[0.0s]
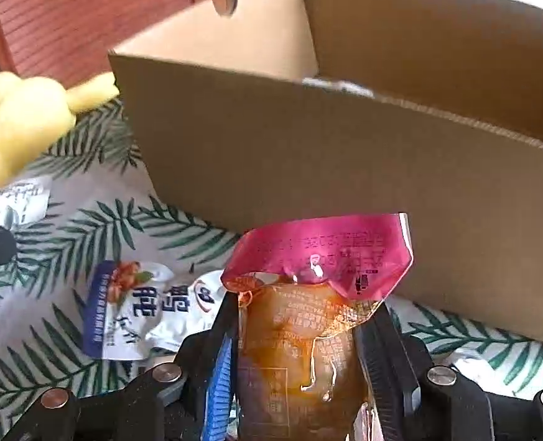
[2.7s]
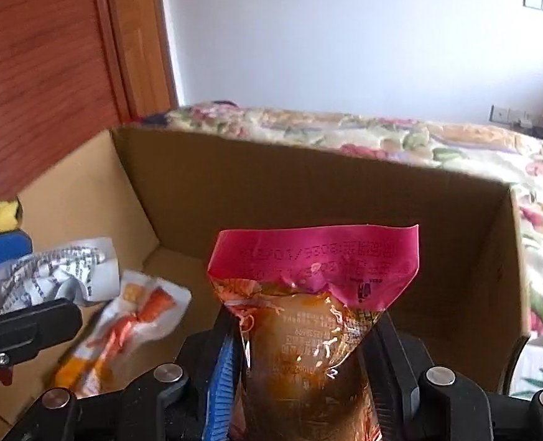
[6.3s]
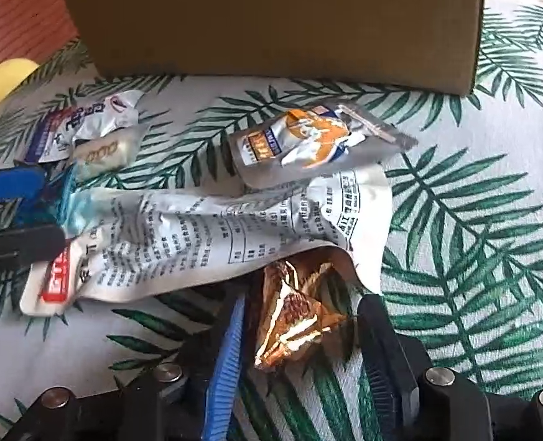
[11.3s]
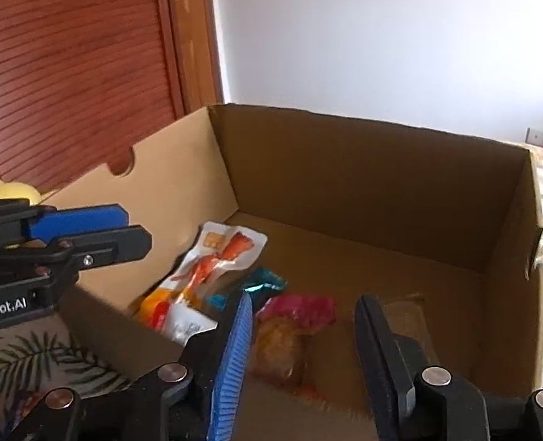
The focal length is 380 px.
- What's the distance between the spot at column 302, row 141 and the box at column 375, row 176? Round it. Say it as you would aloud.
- seven centimetres
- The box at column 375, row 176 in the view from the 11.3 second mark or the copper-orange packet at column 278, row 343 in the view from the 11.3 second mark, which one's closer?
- the copper-orange packet
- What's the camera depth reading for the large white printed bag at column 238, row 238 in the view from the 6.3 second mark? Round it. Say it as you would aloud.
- fourteen centimetres
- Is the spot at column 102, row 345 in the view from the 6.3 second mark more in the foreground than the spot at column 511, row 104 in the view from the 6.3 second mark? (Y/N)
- Y
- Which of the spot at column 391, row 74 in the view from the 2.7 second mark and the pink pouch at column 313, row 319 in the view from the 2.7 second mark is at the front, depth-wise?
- the pink pouch at column 313, row 319 in the view from the 2.7 second mark
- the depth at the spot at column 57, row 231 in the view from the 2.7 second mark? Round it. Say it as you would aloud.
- twenty-six centimetres
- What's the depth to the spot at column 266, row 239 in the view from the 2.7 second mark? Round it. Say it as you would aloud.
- eleven centimetres
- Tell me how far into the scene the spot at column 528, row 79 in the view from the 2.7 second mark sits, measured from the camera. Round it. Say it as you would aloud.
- one hundred forty-one centimetres
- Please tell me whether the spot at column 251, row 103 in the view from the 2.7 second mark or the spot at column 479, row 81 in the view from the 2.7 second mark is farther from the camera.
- the spot at column 251, row 103 in the view from the 2.7 second mark
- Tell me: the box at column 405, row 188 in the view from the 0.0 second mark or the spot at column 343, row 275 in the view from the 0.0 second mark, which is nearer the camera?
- the spot at column 343, row 275 in the view from the 0.0 second mark
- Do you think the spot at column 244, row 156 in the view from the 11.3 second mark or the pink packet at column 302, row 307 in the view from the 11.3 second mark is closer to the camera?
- the pink packet at column 302, row 307 in the view from the 11.3 second mark
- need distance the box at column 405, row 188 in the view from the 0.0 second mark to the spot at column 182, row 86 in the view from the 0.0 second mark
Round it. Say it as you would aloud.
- eleven centimetres
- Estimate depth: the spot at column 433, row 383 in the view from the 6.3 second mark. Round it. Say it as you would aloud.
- seven centimetres
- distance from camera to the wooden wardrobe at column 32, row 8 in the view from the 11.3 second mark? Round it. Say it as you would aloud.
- sixty-nine centimetres
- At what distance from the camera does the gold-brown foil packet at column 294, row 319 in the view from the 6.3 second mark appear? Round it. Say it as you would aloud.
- eleven centimetres
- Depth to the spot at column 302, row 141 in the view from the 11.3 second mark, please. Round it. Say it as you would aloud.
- thirty-four centimetres
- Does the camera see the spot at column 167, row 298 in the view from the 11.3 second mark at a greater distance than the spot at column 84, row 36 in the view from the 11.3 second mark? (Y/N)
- N
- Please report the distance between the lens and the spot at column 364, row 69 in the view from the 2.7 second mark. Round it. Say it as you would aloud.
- one hundred seventy-four centimetres
